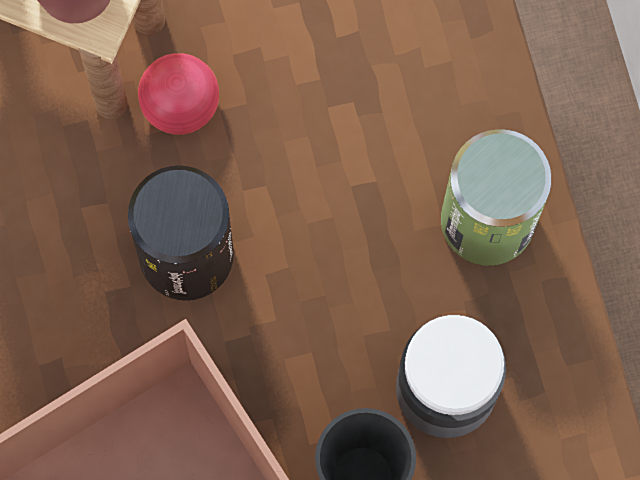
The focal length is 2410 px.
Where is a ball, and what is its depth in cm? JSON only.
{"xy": [178, 93], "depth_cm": 165.8}
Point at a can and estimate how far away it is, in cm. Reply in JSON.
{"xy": [182, 232], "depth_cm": 156.7}
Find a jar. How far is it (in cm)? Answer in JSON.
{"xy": [450, 376], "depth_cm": 157.0}
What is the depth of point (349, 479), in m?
1.648
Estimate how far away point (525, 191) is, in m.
1.575
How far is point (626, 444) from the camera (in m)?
1.660
